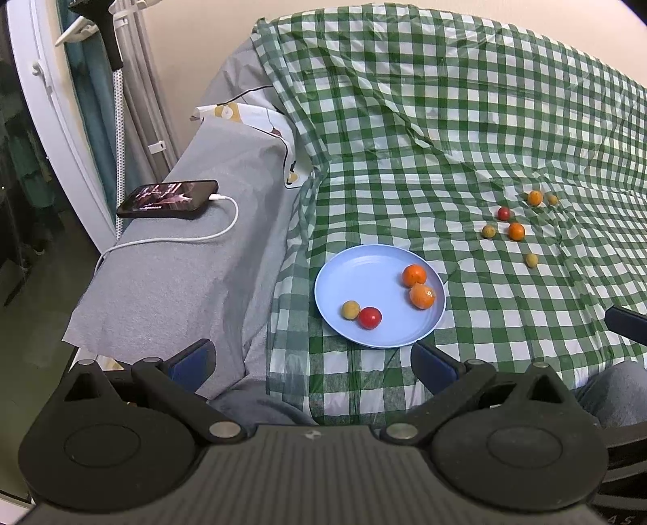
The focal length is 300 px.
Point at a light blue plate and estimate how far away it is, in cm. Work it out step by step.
Pixel: (364, 263)
Endpoints: (314, 296), (446, 296)
Apparent size = 446 - 314 = 132 px
Real size ≈ 19.7 cm
Distance from the camera = focal length × real size / apparent size = 300 × 19.7 / 132 = 44.8 cm
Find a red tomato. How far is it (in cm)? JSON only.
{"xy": [369, 318], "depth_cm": 40.2}
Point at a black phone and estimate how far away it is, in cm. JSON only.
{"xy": [167, 199], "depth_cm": 38.0}
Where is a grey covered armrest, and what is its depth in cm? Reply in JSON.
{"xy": [194, 283], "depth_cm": 31.9}
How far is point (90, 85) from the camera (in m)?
0.550
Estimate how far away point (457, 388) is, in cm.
7.5
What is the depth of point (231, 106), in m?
0.631
